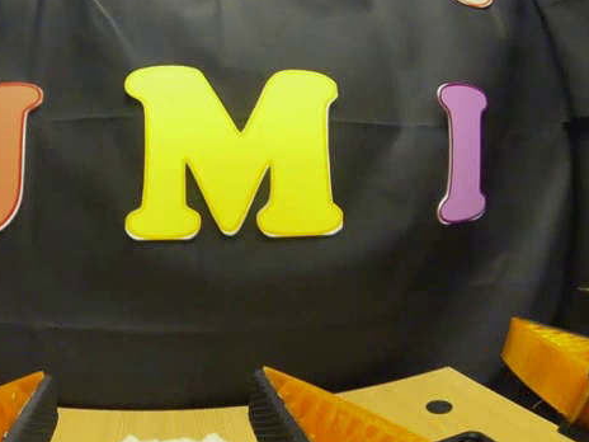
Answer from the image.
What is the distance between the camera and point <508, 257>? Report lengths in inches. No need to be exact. 33
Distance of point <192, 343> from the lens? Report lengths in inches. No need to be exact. 24
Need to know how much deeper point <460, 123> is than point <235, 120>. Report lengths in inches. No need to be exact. 6
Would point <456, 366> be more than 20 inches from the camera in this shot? yes
